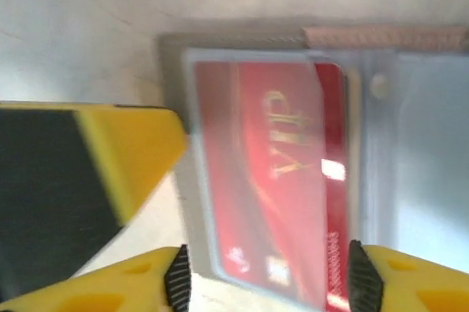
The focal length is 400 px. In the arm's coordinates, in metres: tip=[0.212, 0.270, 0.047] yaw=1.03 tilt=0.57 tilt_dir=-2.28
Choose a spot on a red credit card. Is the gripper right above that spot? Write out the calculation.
Red credit card: pixel (272, 116)
Where the gripper would land: (331, 195)
Gap right in the image ≈ -0.021 m
Gap up in the image ≈ 0.021 m
Image right, in the arm's axes = (cos(yaw), sin(yaw)) = (cos(1.03), sin(1.03)) = (0.515, 0.857)
Image up, in the arm's axes = (-sin(yaw), cos(yaw)) = (-0.857, 0.515)
Move = gap right · image right + gap up · image up = -0.021 · (0.515, 0.857) + 0.021 · (-0.857, 0.515) = (-0.029, -0.007) m
New position = tip + move = (0.212, 0.270) + (-0.029, -0.007) = (0.183, 0.263) m
Length of the move = √((-0.029)² + (-0.007)²) = 0.030 m
Lined up (within 0.02 m)? 0.030 ≥ 0.02, so no
